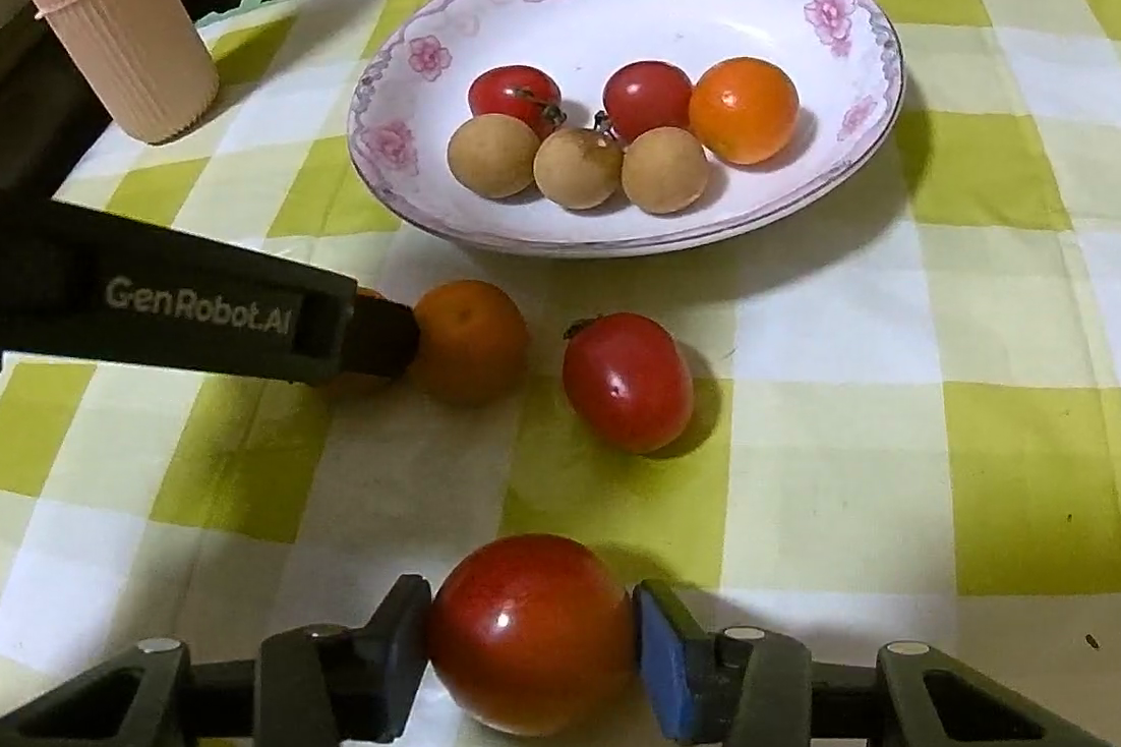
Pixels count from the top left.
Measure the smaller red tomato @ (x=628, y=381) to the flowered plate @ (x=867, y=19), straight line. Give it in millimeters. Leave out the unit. 153
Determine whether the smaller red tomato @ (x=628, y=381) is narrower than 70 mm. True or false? True
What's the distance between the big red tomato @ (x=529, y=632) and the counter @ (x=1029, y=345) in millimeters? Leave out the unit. 154
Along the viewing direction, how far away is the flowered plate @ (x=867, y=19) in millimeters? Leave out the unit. 204
